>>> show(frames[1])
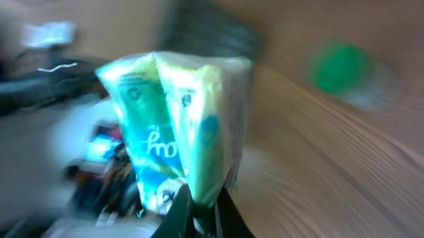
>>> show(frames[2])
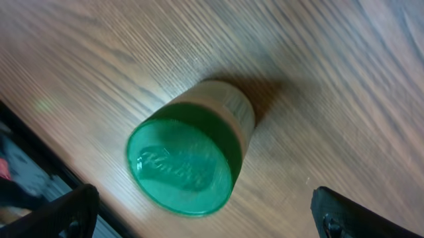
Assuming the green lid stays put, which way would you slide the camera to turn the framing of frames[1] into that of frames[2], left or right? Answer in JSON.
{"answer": "right"}
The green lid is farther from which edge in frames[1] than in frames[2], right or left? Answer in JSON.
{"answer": "left"}
